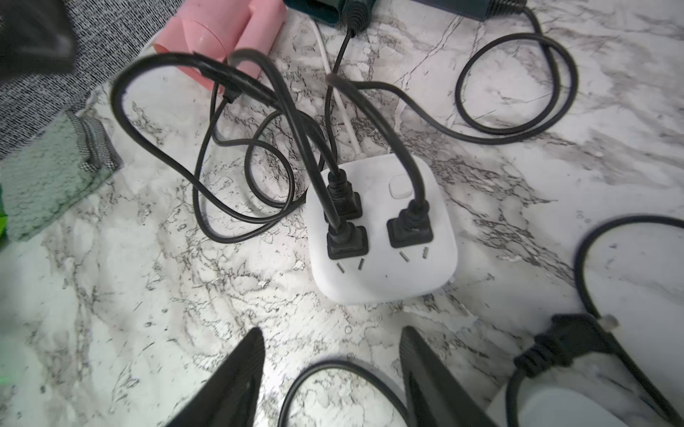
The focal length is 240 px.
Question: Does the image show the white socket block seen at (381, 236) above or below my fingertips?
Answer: Above

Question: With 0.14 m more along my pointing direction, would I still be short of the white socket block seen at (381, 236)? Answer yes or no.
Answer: No

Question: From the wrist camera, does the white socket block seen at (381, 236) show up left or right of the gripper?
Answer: Right

